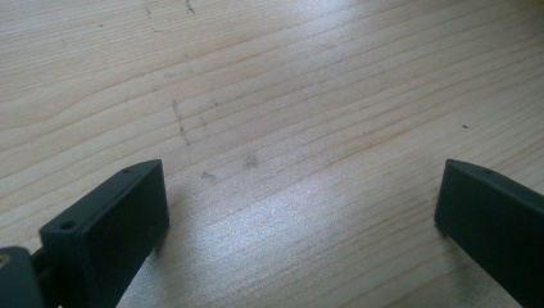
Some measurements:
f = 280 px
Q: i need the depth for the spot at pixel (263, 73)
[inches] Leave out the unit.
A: 5.0
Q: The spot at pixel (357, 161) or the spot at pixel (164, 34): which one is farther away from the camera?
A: spot at pixel (164, 34)
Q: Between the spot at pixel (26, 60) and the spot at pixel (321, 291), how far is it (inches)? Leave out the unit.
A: 6.5
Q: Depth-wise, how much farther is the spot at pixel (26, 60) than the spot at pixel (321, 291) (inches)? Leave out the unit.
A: 1.7
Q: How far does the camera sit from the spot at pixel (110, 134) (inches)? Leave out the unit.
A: 4.5
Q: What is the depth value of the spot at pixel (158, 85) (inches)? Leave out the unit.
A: 4.9
